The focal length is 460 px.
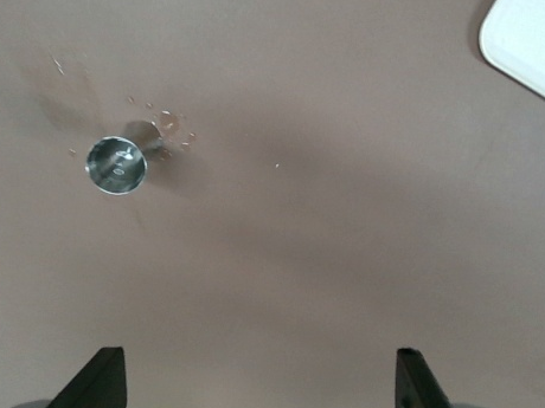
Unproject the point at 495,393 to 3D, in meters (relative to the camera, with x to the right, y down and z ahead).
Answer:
(0.317, 0.269, 0.636)

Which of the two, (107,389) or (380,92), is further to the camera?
(380,92)

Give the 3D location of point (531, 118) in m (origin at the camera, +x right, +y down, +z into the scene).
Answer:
(0.294, -0.097, 0.509)

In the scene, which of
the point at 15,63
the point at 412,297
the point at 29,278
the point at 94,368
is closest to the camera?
the point at 94,368

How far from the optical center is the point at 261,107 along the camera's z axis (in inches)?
18.91

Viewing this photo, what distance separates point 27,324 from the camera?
1.767ft

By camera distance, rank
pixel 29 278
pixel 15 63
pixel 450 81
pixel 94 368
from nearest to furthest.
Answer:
1. pixel 94 368
2. pixel 15 63
3. pixel 450 81
4. pixel 29 278

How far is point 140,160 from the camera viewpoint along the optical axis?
0.39 metres

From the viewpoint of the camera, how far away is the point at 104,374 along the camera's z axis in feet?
0.45

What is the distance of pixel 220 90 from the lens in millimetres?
472

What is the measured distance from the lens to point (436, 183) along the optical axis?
52.5 cm

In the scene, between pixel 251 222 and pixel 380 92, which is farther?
pixel 251 222

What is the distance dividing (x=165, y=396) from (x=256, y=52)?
1.427 ft

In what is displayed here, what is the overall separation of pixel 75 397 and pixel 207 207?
386 millimetres

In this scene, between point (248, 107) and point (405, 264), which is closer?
point (248, 107)

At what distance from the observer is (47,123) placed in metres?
0.47

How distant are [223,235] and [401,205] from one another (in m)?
0.21

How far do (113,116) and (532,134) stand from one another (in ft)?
1.52

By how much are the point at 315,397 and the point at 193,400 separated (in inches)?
6.30

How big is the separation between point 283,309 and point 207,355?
0.11m

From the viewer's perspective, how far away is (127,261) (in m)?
0.53

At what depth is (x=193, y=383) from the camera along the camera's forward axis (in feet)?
1.92

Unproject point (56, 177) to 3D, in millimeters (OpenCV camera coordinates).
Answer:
(-226, -27, 488)
